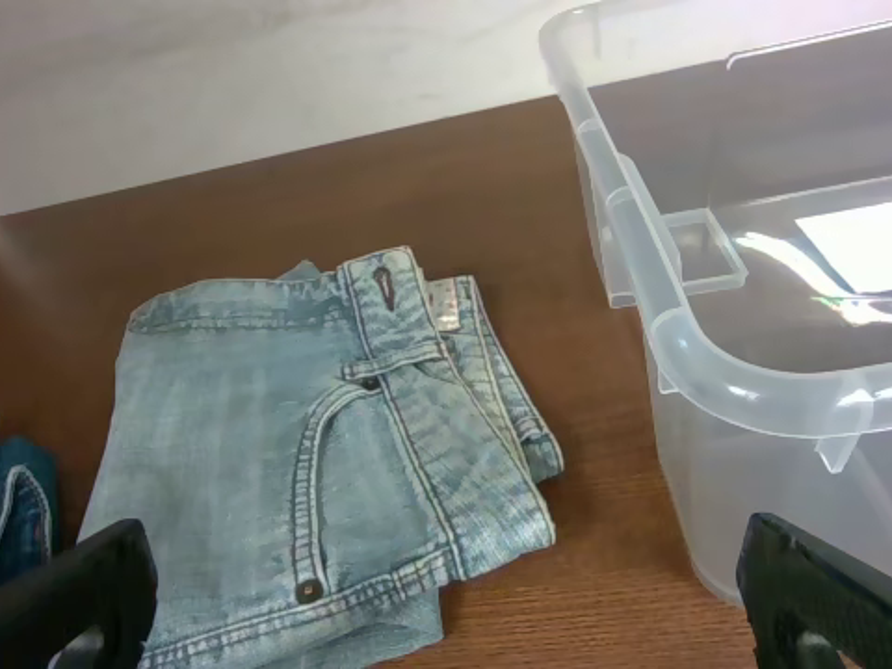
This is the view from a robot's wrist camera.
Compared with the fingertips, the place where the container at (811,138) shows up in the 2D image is higher.
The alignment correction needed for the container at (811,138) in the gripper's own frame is 21 cm to the right and 2 cm up.
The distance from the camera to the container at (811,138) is 35 cm.
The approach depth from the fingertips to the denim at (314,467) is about 14 cm.
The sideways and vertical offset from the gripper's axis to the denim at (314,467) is 6 cm to the left and 10 cm down.
